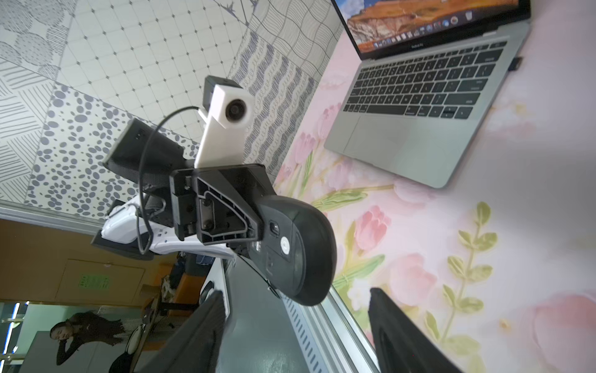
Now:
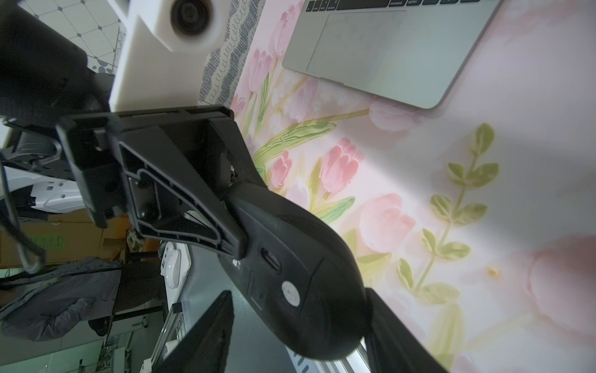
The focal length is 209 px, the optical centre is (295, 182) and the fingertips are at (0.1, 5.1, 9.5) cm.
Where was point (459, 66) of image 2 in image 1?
[458, 159]
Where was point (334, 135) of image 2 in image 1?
[366, 203]
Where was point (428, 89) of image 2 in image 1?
[436, 172]
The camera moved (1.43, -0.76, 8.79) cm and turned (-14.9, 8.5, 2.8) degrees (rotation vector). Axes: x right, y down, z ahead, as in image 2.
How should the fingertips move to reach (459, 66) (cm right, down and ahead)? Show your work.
In image 1: (458, 159)
Lens distortion: small
With the camera's turn undone = (458, 159) rotated by (14.9, -8.5, -2.8) degrees = (419, 99)
Shift in x = 419 - 459 = -40 px
Pixels from centre = 419 - 295 = 124 px
Depth = (focal length * move right - pixels from centre * move ahead) / shift = (209 * 1.43 - 124 * 8.79) / (-40) = (298.87 - 1089.96) / (-40) = -791.09 / (-40) = 19.8 cm
Right of the camera ~ 15.6 cm
Down from the camera ~ -10.2 cm
From the fingertips = (right, down, depth) - fingertips = (15.6, -10.2, 19.8) - (0.1, 5.1, 9.5) = (15.5, -15.3, 10.3) cm
Between the fingers? no
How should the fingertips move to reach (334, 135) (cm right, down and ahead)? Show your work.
In image 1: (366, 203)
Lens distortion: small, but non-square pixels can throw off triangulation
Depth ~ 30.5 cm
Right of the camera ~ 5.7 cm
Down from the camera ~ -6.3 cm
From the fingertips = (right, down, depth) - fingertips = (5.7, -6.3, 30.5) - (0.1, 5.1, 9.5) = (5.6, -11.4, 21.0) cm
Between the fingers? no
